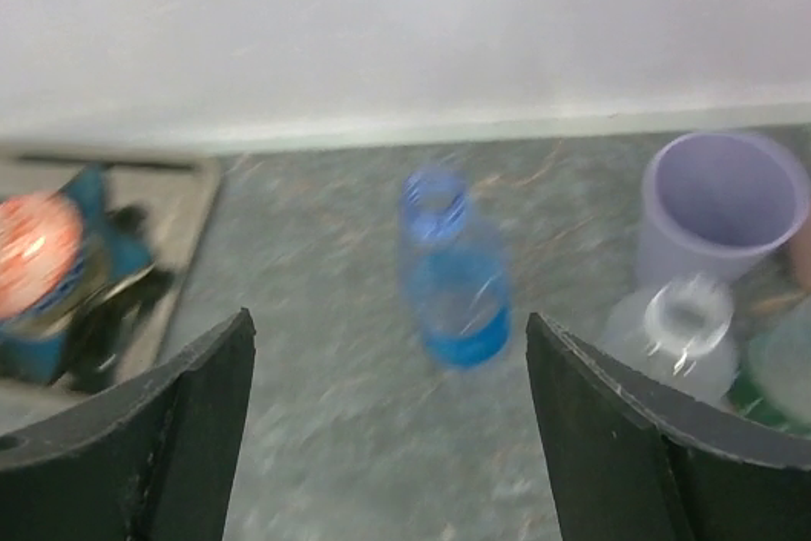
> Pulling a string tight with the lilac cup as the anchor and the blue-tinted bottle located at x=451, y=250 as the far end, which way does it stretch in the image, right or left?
left
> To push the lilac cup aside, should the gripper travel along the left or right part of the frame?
right
